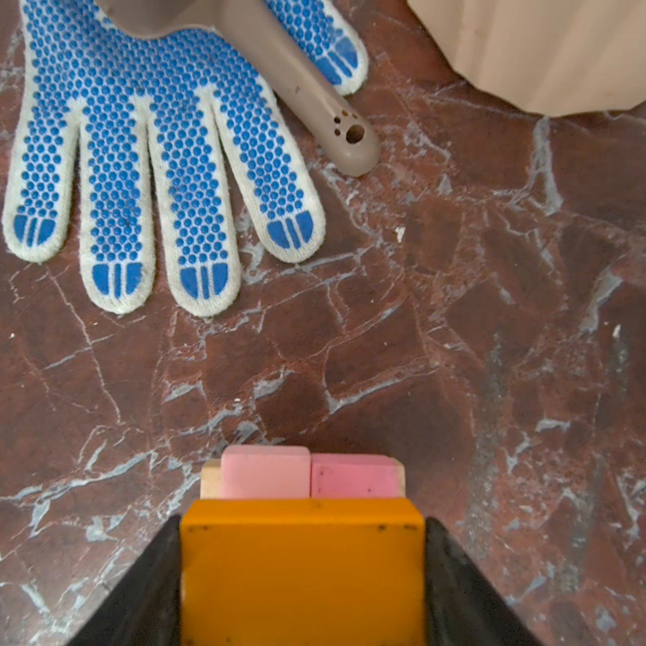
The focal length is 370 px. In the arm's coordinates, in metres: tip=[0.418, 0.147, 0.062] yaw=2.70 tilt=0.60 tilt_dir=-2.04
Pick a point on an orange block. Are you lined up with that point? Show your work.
Orange block: pixel (306, 573)
Where the gripper would land, going straight down: (294, 534)
Error right in the image ≈ 0.002 m
Error up in the image ≈ -0.005 m
Image right, in the arm's axes = (cos(yaw), sin(yaw)) = (cos(2.70), sin(2.70)) = (-0.904, 0.427)
Image up, in the arm's axes = (-sin(yaw), cos(yaw)) = (-0.427, -0.904)
Move = error right × image right + error up × image up = 0.002 × (-0.904, 0.427) + (-0.005) × (-0.427, -0.904) = (0.000, 0.005) m
New position = tip + move = (0.418, 0.147) + (0.000, 0.005) = (0.418, 0.152) m
Distance to move = √(0.000² + 0.005²) = 0.005 m
Lined up (within 0.02 m)? 0.005 < 0.02, so yes
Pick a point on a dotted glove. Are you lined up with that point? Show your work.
Dotted glove: pixel (152, 99)
Where the gripper would land, going straight down: (294, 534)
Error right in the image ≈ -0.060 m
Error up in the image ≈ 0.148 m
Image right, in the arm's axes = (cos(yaw), sin(yaw)) = (cos(2.70), sin(2.70)) = (-0.904, 0.427)
Image up, in the arm's axes = (-sin(yaw), cos(yaw)) = (-0.427, -0.904)
Move = error right × image right + error up × image up = -0.060 × (-0.904, 0.427) + 0.148 × (-0.427, -0.904) = (-0.009, -0.159) m
New position = tip + move = (0.418, 0.147) + (-0.009, -0.159) = (0.409, -0.012) m
Distance to move = √((-0.009)² + (-0.159)²) = 0.159 m
Lined up (within 0.02 m)? 0.159 ≥ 0.02, so no
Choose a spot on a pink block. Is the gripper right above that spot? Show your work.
Pink block: pixel (263, 472)
Where the gripper would land, going straight down: (294, 534)
Error right in the image ≈ -0.010 m
Error up in the image ≈ 0.009 m
Image right, in the arm's axes = (cos(yaw), sin(yaw)) = (cos(2.70), sin(2.70)) = (-0.904, 0.427)
Image up, in the arm's axes = (-sin(yaw), cos(yaw)) = (-0.427, -0.904)
Move = error right × image right + error up × image up = -0.010 × (-0.904, 0.427) + 0.009 × (-0.427, -0.904) = (0.005, -0.012) m
New position = tip + move = (0.418, 0.147) + (0.005, -0.012) = (0.423, 0.135) m
Distance to move = √(0.005² + (-0.012)²) = 0.013 m
Lined up (within 0.02 m)? 0.013 < 0.02, so yes
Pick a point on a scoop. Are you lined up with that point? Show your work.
Scoop: pixel (277, 65)
Where the gripper would land, going straight down: (294, 534)
Error right in the image ≈ -0.006 m
Error up in the image ≈ 0.158 m
Image right, in the arm's axes = (cos(yaw), sin(yaw)) = (cos(2.70), sin(2.70)) = (-0.904, 0.427)
Image up, in the arm's axes = (-sin(yaw), cos(yaw)) = (-0.427, -0.904)
Move = error right × image right + error up × image up = -0.006 × (-0.904, 0.427) + 0.158 × (-0.427, -0.904) = (-0.062, -0.145) m
New position = tip + move = (0.418, 0.147) + (-0.062, -0.145) = (0.356, 0.002) m
Distance to move = √((-0.062)² + (-0.145)²) = 0.158 m
Lined up (within 0.02 m)? 0.158 ≥ 0.02, so no
